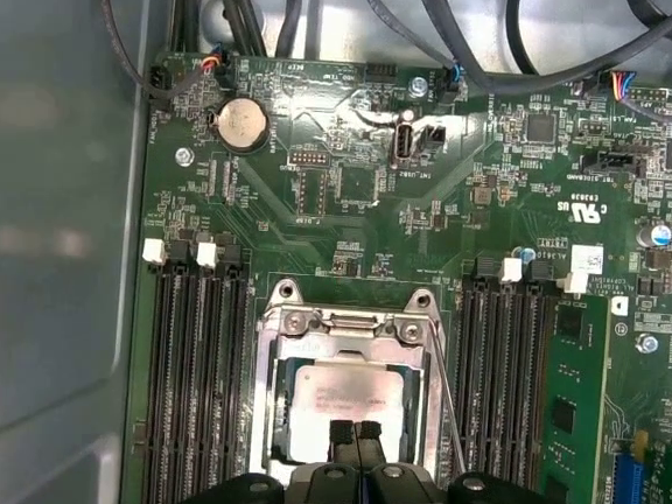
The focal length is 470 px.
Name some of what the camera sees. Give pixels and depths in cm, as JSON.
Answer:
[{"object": "cpu", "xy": [345, 396], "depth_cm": 17.9}]

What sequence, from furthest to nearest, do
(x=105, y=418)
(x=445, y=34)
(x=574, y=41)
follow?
1. (x=574, y=41)
2. (x=105, y=418)
3. (x=445, y=34)

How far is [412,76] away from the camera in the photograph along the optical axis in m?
0.19

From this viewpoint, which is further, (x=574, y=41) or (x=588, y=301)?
(x=574, y=41)

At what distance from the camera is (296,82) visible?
193 millimetres

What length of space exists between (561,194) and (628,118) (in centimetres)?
4.2

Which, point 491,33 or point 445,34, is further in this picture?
point 491,33

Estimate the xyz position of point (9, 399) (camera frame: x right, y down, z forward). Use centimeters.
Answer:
(-8.8, 4.0, 12.2)

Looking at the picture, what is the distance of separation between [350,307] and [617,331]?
0.361ft

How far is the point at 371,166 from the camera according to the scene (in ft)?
0.63

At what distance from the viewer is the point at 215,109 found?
7.43 inches

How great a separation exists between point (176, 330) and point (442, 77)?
0.494ft

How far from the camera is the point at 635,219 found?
190 mm

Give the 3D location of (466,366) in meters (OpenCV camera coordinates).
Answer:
(0.052, 0.046, 0.186)

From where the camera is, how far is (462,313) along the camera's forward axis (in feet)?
0.61

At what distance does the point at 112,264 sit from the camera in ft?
0.57

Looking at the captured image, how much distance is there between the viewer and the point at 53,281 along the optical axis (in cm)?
13.8

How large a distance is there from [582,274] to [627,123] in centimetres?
7.3
